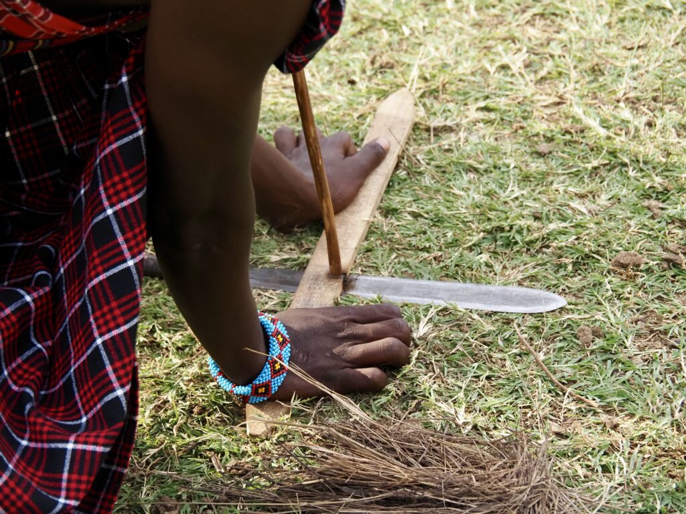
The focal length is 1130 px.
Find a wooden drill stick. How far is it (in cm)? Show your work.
Location: (317, 173)
Endpoints: (299, 72), (338, 276)
Span in the image = sqrt((338 - 299)^2 + (276 - 72)^2) = 208 px
Real span: about 21.0 cm
Distance = focal length * real span / span in the image = 1130 * 21.0 / 208 = 114.1 cm
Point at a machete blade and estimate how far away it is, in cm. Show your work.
Location: (410, 289)
Endpoints: (143, 268), (565, 303)
Span in the image = sqrt((565 - 143)^2 + (303 - 268)^2) = 423 px
Real span: about 44.8 cm
Distance = focal length * real span / span in the image = 1130 * 44.8 / 423 = 119.7 cm
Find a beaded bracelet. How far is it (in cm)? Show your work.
Location: (269, 367)
Endpoints: (238, 397), (285, 327)
Span in the image = sqrt((285 - 238)^2 + (397 - 327)^2) = 84 px
Real span: about 8.0 cm
Distance = focal length * real span / span in the image = 1130 * 8.0 / 84 = 107.6 cm
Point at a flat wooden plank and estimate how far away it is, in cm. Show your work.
Location: (347, 231)
Endpoints: (254, 434), (410, 94)
Span in the image = sqrt((410 - 254)^2 + (434 - 94)^2) = 374 px
Real span: about 42.9 cm
Distance = focal length * real span / span in the image = 1130 * 42.9 / 374 = 129.6 cm
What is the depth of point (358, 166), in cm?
134.4
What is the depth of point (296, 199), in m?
1.296
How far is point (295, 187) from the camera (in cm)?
129.2
